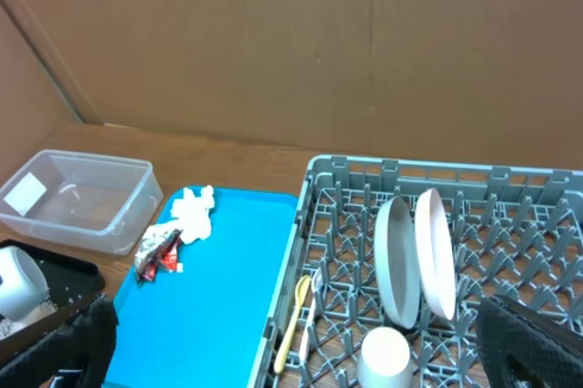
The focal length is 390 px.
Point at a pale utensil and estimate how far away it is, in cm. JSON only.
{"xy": [302, 286], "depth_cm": 63.3}
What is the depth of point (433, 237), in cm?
57.0
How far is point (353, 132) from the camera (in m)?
0.839
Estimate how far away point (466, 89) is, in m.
0.681
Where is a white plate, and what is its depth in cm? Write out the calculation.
Position in the image: (395, 287)
Endpoints: (388, 201), (404, 326)
Span in the image = √((404 - 388)² + (326 - 201)²) = 126 px
Physical span ≈ 16.8 cm
Depth = focal length × physical span / span in the image = 390 × 16.8 / 126 = 52.0 cm
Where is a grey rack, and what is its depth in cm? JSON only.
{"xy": [543, 252], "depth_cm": 63.6}
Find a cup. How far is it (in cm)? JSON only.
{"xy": [17, 296], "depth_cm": 55.6}
